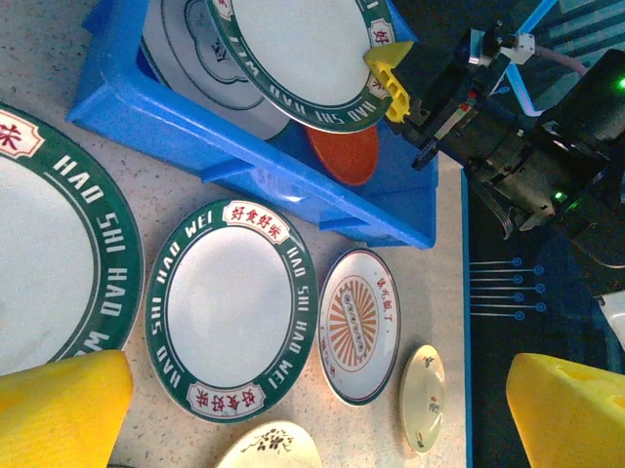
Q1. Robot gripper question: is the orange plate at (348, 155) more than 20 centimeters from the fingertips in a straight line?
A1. Yes.

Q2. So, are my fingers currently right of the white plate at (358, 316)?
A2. No.

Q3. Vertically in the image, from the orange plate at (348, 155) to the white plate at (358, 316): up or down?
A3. Down.

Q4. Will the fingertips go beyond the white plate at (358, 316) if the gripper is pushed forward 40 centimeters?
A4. Yes.

